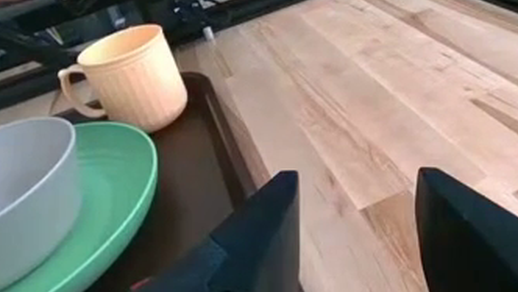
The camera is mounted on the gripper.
Query: Looking at the image, does the tray at <206, 186> sit to the right of the end effector?
A: No
B: Yes
Result: A
Query: so is the handle at <77, 69> left of the tool tip or what
A: Yes
B: No
Result: A
Query: Along the line the hand is pointing, how far ahead of the fingertips does the tray at <206, 186> lie?
A: 58 cm
B: 26 cm
C: 39 cm
Result: B
